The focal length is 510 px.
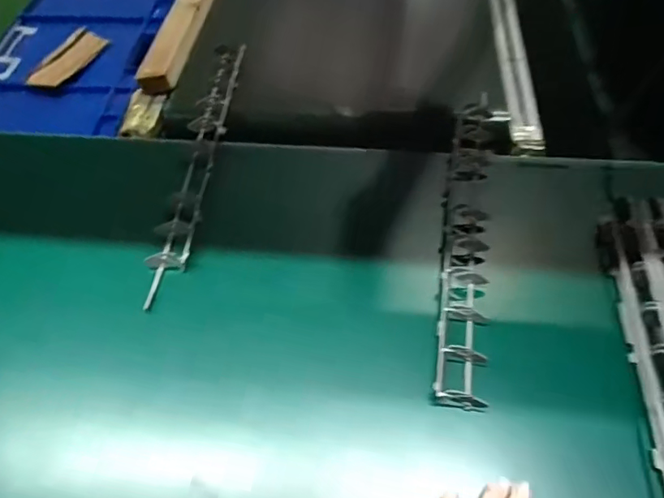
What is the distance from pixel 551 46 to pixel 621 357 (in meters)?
2.071

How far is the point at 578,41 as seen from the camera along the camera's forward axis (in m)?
2.072

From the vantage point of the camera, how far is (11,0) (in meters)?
1.128

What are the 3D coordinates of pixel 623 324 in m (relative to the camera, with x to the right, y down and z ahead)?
(0.304, 0.078, 0.529)

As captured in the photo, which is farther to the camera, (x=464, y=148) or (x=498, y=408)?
(x=464, y=148)

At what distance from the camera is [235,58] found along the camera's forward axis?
0.806 meters

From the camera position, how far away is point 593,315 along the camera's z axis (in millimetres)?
522

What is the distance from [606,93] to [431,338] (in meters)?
1.831

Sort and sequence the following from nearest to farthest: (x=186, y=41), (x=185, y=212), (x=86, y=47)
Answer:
(x=185, y=212)
(x=186, y=41)
(x=86, y=47)

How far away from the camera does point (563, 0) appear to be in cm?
208.3

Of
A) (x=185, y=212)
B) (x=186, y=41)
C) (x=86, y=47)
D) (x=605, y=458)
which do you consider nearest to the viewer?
(x=605, y=458)

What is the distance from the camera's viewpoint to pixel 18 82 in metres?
0.902

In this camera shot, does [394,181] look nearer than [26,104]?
Yes

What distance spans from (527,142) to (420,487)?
473mm

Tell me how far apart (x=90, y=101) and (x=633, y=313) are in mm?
853

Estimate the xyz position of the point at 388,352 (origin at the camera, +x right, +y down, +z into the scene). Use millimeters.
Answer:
(62, 114, 560)

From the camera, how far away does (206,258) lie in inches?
23.57

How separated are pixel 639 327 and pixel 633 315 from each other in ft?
0.044

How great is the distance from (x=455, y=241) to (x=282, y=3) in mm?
532

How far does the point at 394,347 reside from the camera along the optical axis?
0.561 meters

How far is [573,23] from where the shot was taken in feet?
6.822

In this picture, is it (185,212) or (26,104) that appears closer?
(185,212)

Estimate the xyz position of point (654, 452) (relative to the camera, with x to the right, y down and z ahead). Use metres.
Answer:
(0.291, 0.183, 0.458)
